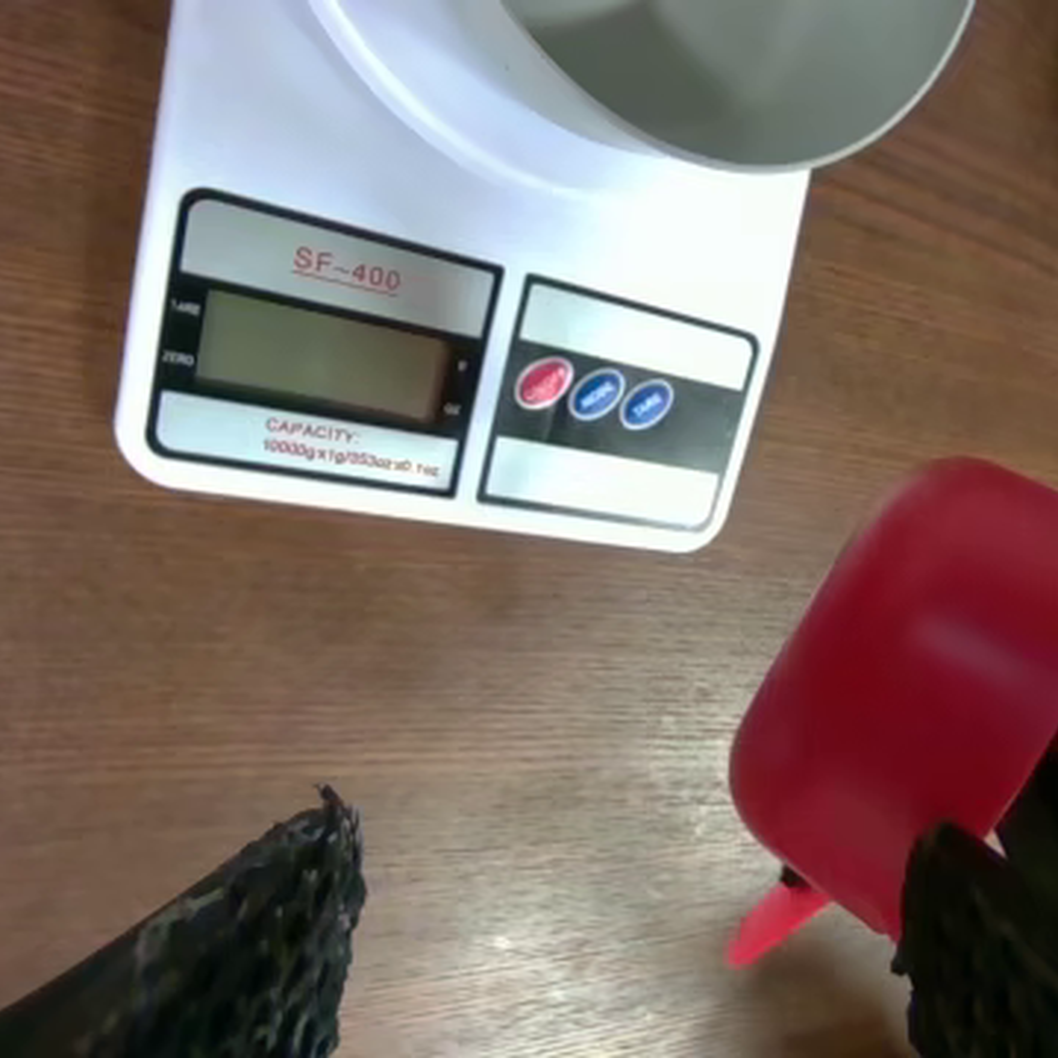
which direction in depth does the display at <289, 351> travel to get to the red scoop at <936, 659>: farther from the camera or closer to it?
closer

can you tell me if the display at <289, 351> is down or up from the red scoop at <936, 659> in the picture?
up

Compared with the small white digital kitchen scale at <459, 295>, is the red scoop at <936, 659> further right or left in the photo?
right

